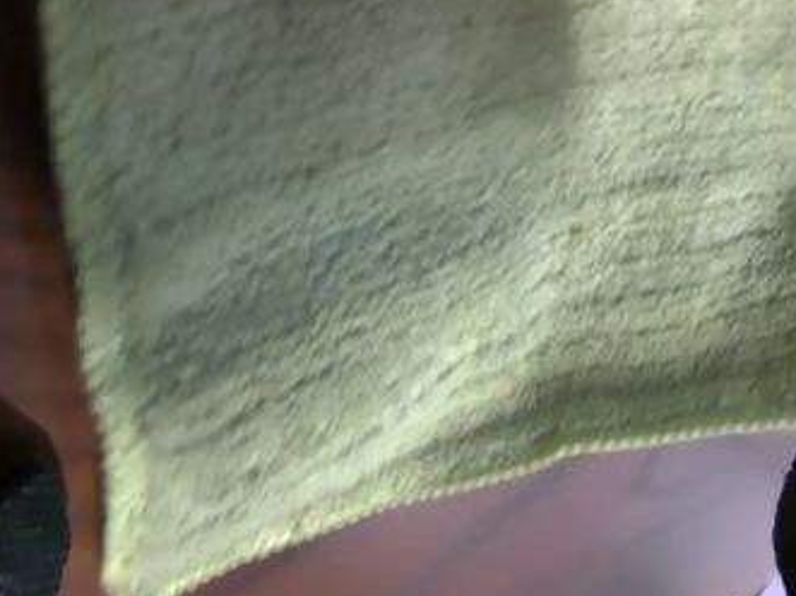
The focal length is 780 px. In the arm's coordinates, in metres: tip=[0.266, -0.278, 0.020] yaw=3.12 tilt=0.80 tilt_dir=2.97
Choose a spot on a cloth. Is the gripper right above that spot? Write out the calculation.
Cloth: pixel (566, 142)
Spot straight below the gripper: (265, 382)
Offset right in the picture ≈ 0.067 m
Offset up in the picture ≈ 0.015 m
Picture right, in the arm's axes = (cos(yaw), sin(yaw)) = (cos(3.12), sin(3.12)) = (-1.000, 0.022)
Picture up, in the arm's axes = (-sin(yaw), cos(yaw)) = (-0.022, -1.000)
Move = offset right × picture right + offset up × picture up = 0.067 × (-1.000, 0.022) + 0.015 × (-0.022, -1.000) = (-0.067, -0.014) m
Goal = tip + move = (0.266, -0.278) + (-0.067, -0.014) = (0.199, -0.292) m
Distance to move = √((-0.067)² + (-0.014)²) = 0.068 m
Lined up (within 0.02 m)? 0.068 ≥ 0.02, so no
